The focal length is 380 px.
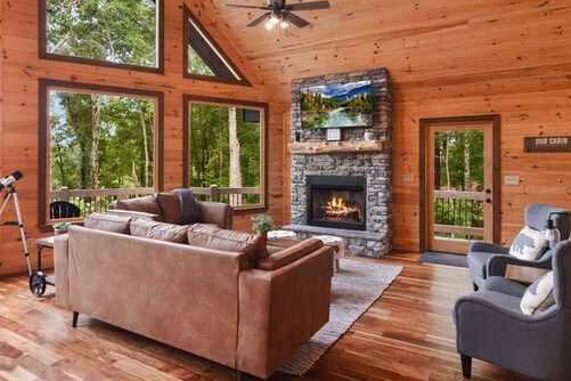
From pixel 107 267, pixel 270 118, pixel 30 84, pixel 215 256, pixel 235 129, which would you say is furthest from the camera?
pixel 235 129

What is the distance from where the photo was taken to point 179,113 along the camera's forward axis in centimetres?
604

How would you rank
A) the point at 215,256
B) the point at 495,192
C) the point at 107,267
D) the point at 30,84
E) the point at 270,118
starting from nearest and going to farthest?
the point at 215,256 → the point at 107,267 → the point at 30,84 → the point at 495,192 → the point at 270,118

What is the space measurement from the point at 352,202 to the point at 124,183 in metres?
4.94

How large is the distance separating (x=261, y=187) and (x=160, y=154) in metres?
2.08

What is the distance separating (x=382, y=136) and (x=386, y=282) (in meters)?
2.42

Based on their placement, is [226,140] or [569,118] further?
[226,140]

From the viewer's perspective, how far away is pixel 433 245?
625 cm

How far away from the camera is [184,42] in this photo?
6.04m

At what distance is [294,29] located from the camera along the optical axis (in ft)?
18.7

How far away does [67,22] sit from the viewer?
5.35 meters

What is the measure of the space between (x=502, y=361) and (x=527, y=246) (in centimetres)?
155

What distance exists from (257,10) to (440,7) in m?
2.65

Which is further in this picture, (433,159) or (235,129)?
(235,129)

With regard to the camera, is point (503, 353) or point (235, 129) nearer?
point (503, 353)

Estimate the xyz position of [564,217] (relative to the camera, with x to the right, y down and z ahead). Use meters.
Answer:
(2.37, 0.22, 3.37)

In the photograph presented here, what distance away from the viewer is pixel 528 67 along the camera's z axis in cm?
512

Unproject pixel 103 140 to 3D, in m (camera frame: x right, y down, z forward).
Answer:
(-3.93, -1.07, 7.81)

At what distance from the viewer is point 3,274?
179 inches

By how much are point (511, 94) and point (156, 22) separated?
5.45 meters

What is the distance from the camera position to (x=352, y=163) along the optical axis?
6338 millimetres

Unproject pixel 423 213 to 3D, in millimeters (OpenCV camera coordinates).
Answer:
(2211, 367, 6227)

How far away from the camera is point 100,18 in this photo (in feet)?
18.9
